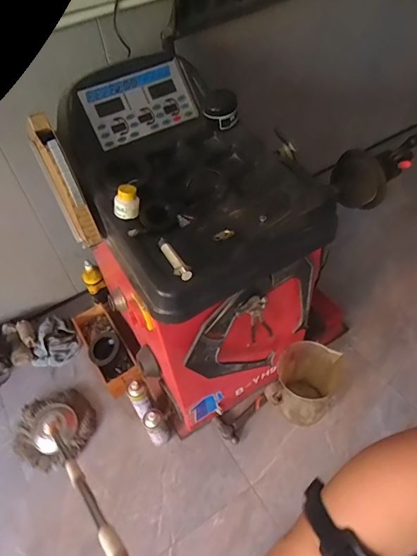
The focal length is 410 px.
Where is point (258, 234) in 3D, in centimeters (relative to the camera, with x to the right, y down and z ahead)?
(10.4, -9.1, 85.5)

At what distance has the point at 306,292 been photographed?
112.1 centimetres

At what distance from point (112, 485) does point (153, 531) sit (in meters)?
0.19

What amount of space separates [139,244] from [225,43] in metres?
1.47

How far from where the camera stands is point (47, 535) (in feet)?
3.77

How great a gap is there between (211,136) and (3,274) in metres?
0.91

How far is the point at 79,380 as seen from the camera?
1.49 metres

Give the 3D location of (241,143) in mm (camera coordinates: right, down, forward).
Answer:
(85, -342, 1031)

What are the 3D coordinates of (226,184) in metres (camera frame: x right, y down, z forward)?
(0.041, -0.213, 0.929)

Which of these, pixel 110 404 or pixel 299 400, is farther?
pixel 110 404

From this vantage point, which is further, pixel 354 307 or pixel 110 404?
pixel 354 307

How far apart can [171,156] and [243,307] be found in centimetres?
42.7

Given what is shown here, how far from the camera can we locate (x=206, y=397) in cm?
124.3

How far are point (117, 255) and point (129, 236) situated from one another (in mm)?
84

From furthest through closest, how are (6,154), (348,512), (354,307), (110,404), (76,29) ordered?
(354,307), (110,404), (6,154), (76,29), (348,512)

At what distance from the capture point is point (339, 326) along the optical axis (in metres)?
1.49

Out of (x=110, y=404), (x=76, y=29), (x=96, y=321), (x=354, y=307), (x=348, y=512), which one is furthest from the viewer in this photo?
(x=354, y=307)

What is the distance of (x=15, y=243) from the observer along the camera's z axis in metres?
1.42

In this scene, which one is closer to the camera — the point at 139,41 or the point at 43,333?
the point at 139,41

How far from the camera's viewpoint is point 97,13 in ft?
3.60

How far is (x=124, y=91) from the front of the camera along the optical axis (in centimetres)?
100.2

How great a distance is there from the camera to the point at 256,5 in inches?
55.56

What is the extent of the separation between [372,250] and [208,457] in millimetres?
1057
